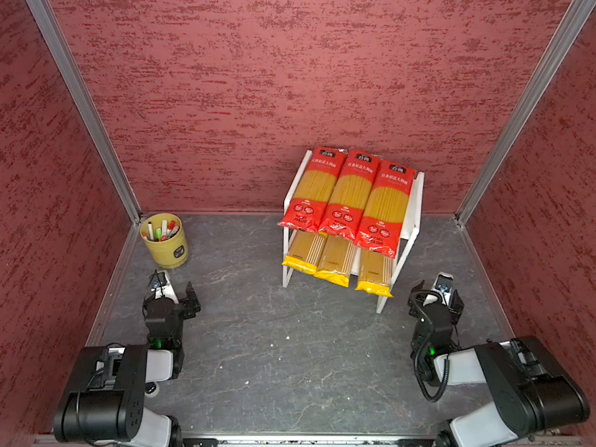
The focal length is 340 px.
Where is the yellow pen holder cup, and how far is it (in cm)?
(165, 239), 95.3 cm
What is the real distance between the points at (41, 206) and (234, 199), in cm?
58.4
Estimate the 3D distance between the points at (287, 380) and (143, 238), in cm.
55.0
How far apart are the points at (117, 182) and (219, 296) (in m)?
0.51
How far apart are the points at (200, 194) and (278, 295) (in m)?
0.47
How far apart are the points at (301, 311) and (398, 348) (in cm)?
28.3
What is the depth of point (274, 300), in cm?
101.6
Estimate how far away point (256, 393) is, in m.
0.85
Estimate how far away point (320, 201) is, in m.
0.77
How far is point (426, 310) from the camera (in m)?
0.72
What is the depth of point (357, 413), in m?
0.82
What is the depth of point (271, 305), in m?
1.00
